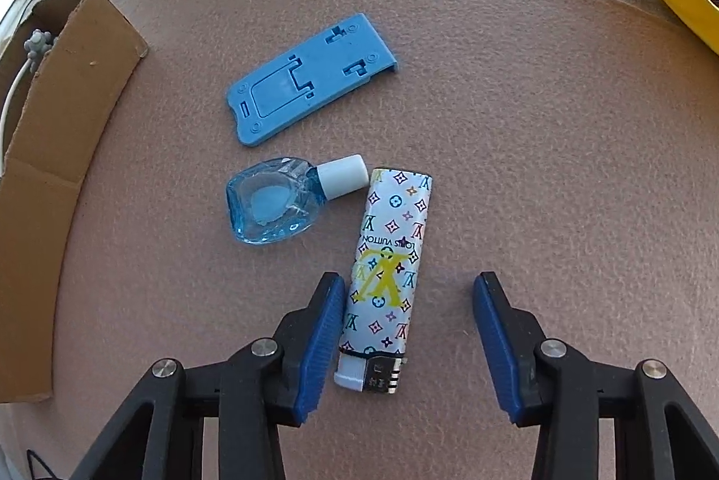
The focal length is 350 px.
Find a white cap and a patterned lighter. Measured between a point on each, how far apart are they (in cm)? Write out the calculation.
White cap: at (342, 177), depth ≈ 12.6 cm
Patterned lighter: at (389, 248), depth ≈ 11.9 cm
Difference across the image ≈ 3.0 cm
Depth difference = 12.6 - 11.9 = 0.7 cm
Total distance = sqrt(difference across the image^2 + depth difference^2) = sqrt(3.0^2 + 0.7^2) = 3.1 cm
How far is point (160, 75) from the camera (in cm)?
16.0
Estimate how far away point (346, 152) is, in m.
0.142
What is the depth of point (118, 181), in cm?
14.3
